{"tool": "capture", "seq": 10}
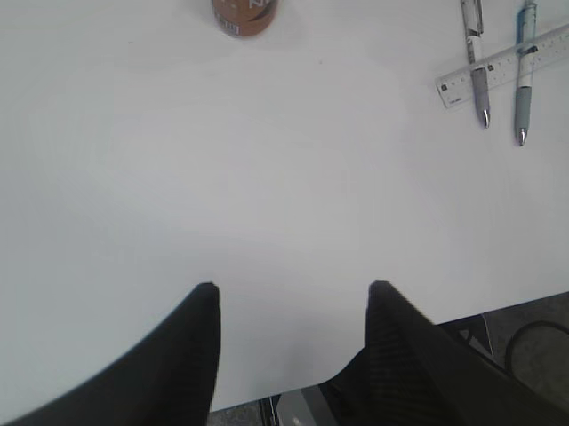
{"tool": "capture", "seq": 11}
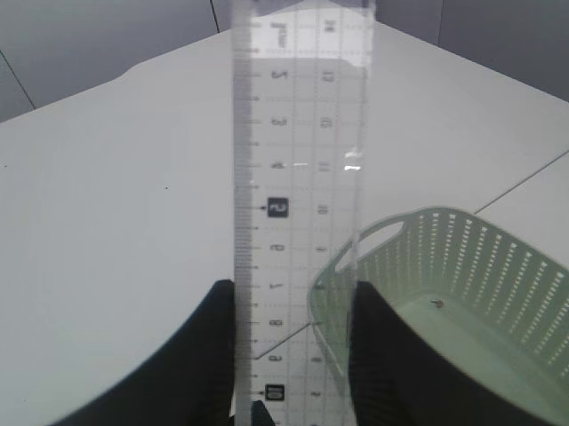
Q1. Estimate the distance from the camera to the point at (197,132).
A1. 0.598 metres

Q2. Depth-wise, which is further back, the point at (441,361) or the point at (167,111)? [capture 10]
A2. the point at (167,111)

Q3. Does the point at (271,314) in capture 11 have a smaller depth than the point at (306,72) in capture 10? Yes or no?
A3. yes

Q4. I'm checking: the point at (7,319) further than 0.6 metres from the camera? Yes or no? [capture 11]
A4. no

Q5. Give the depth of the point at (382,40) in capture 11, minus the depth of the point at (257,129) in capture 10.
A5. 0.324 metres

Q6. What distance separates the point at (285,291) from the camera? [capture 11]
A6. 0.113 metres

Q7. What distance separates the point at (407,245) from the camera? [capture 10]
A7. 0.399 metres

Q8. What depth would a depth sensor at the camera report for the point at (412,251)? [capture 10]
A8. 0.400 metres

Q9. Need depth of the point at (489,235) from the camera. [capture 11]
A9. 0.318 metres

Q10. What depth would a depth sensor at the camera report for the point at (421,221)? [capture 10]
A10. 0.402 metres

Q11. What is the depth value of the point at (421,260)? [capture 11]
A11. 0.360 metres

